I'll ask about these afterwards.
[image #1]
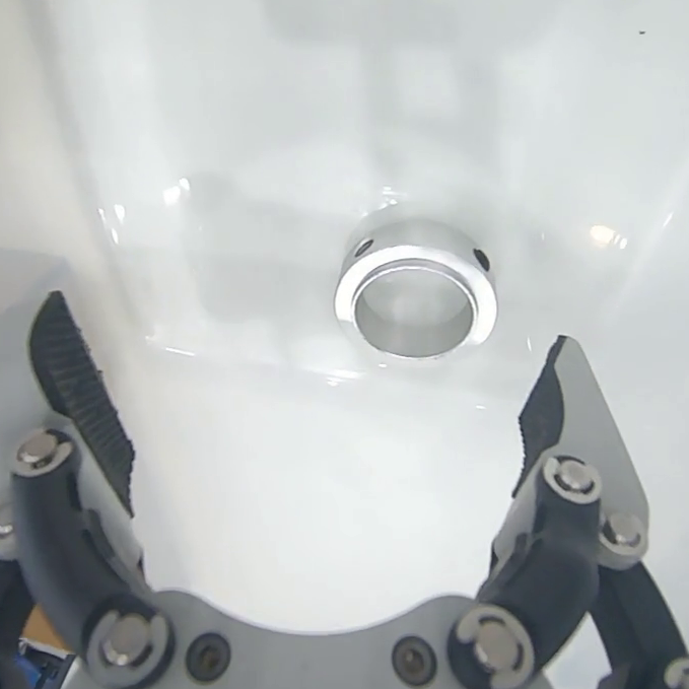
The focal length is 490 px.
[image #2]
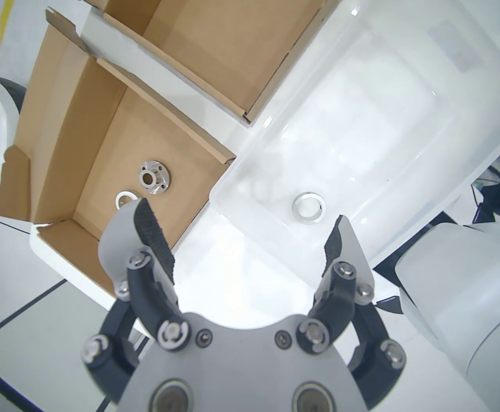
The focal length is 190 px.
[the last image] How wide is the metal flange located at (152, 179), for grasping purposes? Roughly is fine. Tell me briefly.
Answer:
Approximately 2 inches.
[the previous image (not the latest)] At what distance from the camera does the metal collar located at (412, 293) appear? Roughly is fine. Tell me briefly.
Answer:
It's 6 inches away.
